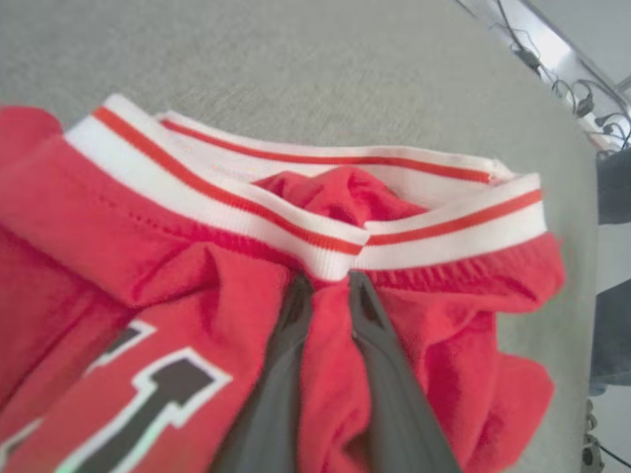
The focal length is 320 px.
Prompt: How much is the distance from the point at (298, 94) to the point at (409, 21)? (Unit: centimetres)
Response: 20.0 cm.

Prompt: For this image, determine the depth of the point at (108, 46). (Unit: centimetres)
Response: 17.4 cm.

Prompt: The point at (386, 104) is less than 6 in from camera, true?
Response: No.

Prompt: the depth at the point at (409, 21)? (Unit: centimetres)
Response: 32.2 cm.

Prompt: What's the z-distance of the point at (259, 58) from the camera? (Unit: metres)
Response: 0.212 m.

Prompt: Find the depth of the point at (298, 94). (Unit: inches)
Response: 8.3 in.

